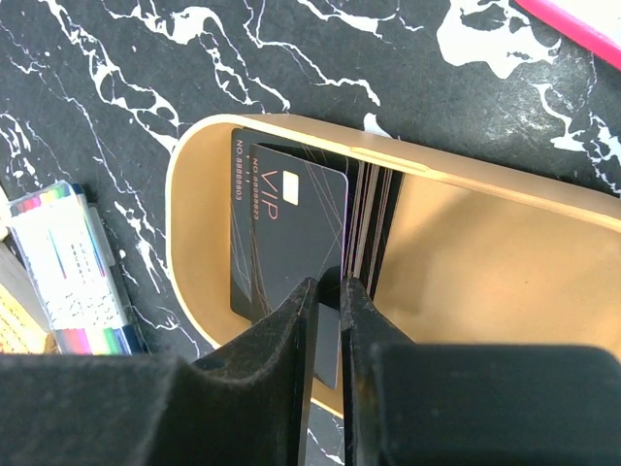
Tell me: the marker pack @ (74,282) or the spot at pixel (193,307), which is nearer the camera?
spot at pixel (193,307)
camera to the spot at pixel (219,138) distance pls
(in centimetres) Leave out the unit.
16.8
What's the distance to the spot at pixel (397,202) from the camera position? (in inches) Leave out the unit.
6.5
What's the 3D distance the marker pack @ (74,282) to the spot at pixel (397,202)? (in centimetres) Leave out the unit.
25.5
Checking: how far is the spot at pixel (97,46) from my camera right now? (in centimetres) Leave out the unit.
25.0
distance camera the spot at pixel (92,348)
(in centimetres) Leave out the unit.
32.3
